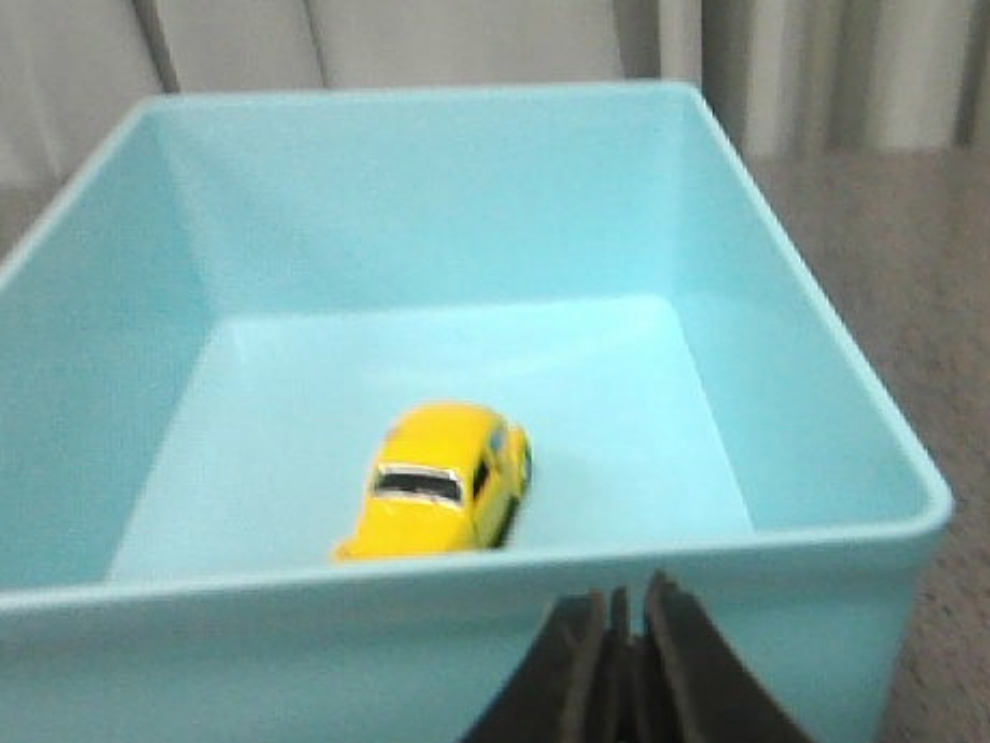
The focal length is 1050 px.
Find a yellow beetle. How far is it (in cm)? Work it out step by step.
Pixel: (450, 474)
Edges: (372, 466), (506, 525)
Span in pixels = √((506 - 372)² + (525 - 466)²) = 146 px
Physical span ≈ 4.9 cm
Depth = focal length · physical span / span in pixels = 1050 · 4.9 / 146 = 35.2 cm
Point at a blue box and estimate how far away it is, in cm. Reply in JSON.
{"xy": [181, 701], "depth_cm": 21.4}
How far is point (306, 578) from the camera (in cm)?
20.0
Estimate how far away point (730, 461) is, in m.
0.398
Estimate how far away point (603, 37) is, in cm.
64.1
